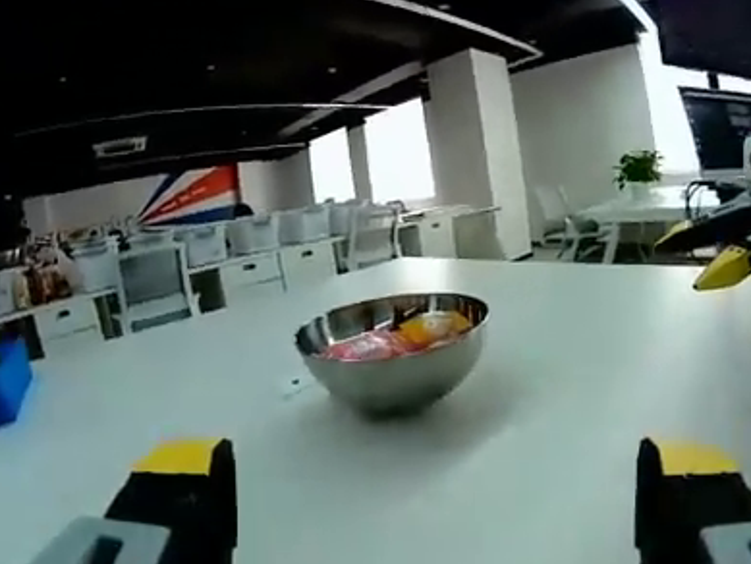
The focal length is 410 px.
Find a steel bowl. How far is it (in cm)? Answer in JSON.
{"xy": [390, 383], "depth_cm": 33.5}
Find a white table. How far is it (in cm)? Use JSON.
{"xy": [616, 379], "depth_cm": 38.8}
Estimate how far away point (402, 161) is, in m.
5.802
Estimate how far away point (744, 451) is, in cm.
21.9
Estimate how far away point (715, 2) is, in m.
0.697
